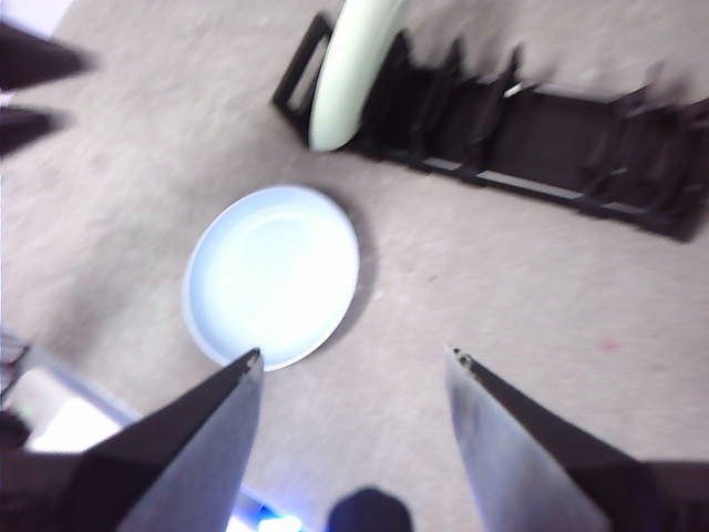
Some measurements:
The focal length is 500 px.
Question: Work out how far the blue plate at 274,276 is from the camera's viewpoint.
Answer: 0.538 meters

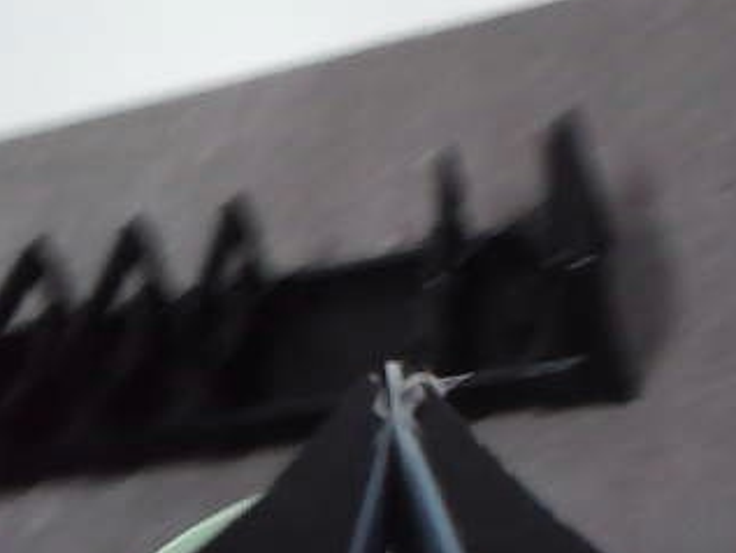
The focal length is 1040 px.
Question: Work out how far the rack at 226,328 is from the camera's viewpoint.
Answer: 0.519 meters

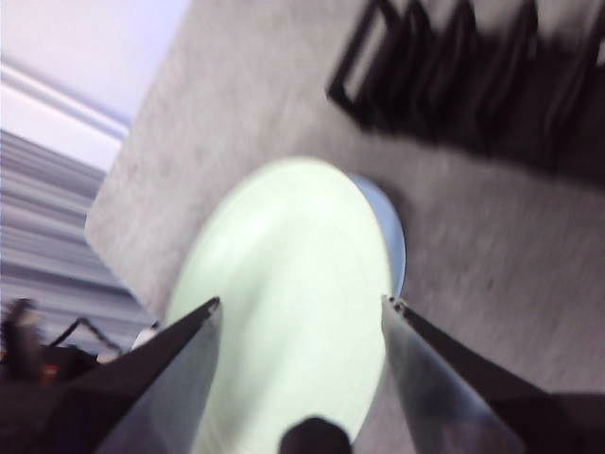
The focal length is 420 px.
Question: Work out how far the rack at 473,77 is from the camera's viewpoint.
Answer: 0.425 meters

